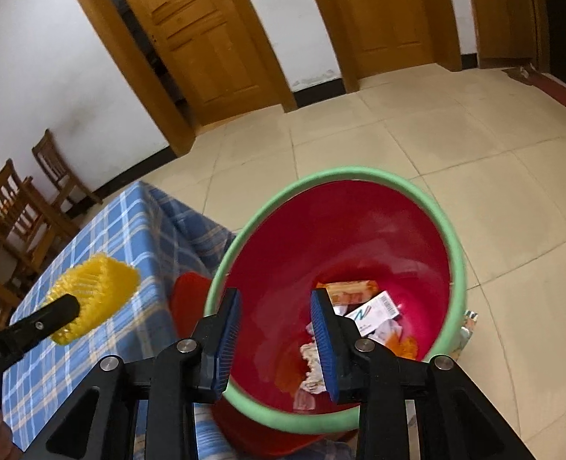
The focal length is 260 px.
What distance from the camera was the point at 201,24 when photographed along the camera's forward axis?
137.7 cm

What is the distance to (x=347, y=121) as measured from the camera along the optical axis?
1.351 m

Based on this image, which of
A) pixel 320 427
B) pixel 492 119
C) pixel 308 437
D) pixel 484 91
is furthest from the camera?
pixel 484 91

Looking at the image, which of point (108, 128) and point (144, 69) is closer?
point (144, 69)

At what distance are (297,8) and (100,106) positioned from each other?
5.027 ft

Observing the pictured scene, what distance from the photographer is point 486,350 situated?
1.551ft

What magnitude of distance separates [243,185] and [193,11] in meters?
1.370

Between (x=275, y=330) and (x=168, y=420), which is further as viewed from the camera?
(x=275, y=330)

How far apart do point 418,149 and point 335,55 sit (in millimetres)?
882

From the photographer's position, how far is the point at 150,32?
1434 millimetres

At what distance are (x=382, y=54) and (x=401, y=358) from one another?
2.099m

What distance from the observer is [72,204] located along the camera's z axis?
2046mm

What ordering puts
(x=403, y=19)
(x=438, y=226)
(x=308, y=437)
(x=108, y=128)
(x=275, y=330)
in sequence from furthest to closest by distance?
(x=108, y=128) → (x=403, y=19) → (x=275, y=330) → (x=308, y=437) → (x=438, y=226)

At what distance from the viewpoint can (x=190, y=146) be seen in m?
1.914

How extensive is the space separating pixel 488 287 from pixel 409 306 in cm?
43.9

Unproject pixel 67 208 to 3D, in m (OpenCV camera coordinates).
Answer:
(-2.244, -0.214, 2.071)

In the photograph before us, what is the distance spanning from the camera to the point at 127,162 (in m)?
1.879

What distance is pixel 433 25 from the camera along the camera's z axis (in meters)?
1.278

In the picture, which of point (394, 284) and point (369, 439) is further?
point (394, 284)

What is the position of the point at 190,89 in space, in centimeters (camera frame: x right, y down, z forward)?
(-74.8, -113.8, 184.2)

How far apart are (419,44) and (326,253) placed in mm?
2067

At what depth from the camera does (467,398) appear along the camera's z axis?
0.160 ft

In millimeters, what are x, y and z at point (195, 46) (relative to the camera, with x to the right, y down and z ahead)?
(-642, -1355, 1531)
